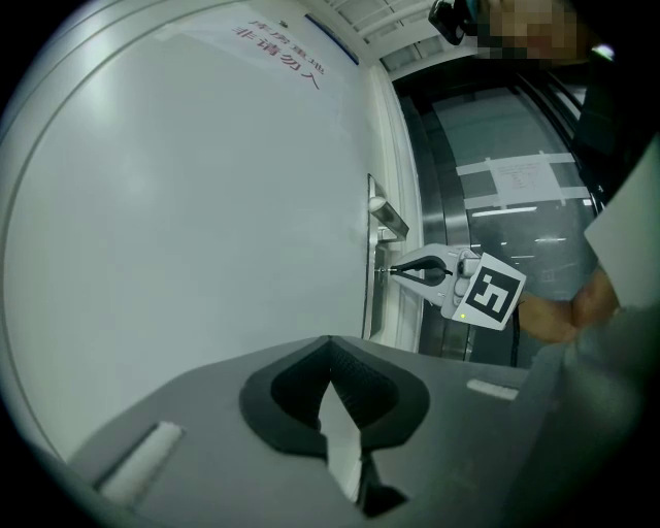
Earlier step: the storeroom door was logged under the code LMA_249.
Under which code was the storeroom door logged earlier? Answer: The storeroom door was logged under the code LMA_249.
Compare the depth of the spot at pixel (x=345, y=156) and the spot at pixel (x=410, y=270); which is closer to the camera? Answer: the spot at pixel (x=345, y=156)
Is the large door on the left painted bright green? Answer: No, the door is white or pale grey.
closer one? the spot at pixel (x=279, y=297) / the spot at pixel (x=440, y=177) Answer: the spot at pixel (x=279, y=297)
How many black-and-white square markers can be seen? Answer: One
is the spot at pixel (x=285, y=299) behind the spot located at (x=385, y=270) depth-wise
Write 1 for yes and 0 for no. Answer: 0
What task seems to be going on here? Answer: Locking or unlocking a door
